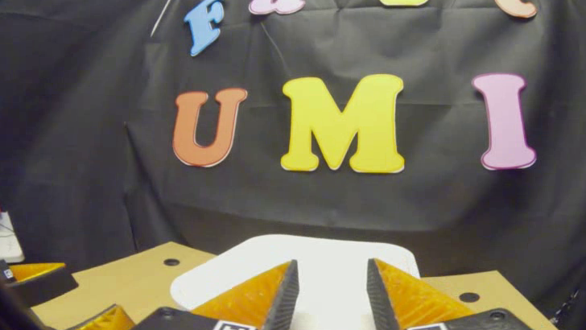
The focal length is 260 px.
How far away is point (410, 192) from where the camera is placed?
62.7 centimetres

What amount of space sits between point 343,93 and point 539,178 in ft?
2.111

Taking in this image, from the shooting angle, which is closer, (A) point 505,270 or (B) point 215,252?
(A) point 505,270

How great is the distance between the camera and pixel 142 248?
1030 mm

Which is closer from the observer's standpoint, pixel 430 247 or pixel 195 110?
pixel 430 247

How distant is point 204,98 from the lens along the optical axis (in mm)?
888

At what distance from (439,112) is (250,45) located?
0.684 metres

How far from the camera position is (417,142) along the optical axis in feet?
2.037

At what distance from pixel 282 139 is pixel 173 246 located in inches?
25.07

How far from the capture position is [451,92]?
1.884 ft

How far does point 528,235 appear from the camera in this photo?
47.7 centimetres

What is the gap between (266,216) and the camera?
790mm

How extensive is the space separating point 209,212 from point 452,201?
0.779m

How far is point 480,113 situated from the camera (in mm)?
535

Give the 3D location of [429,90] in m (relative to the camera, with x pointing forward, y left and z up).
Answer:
(0.602, -0.368, 0.231)

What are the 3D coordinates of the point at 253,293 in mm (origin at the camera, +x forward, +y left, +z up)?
(110, 22, -70)

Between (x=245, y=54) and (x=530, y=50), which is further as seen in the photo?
(x=245, y=54)
